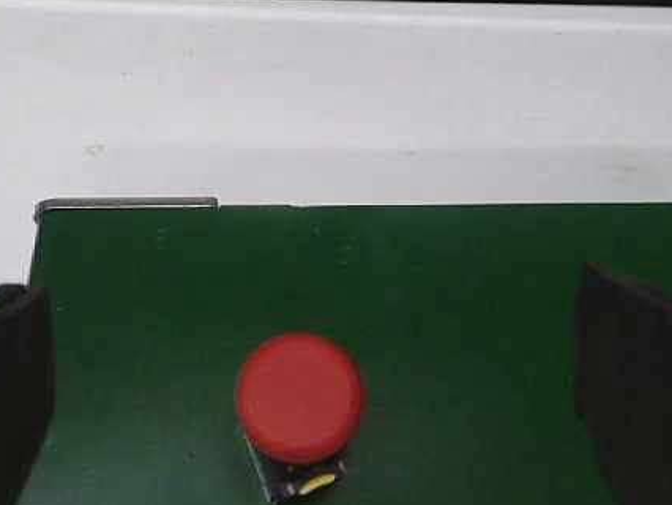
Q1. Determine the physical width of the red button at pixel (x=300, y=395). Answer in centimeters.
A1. 4.0

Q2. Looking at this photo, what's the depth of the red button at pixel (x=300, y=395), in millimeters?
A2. 244

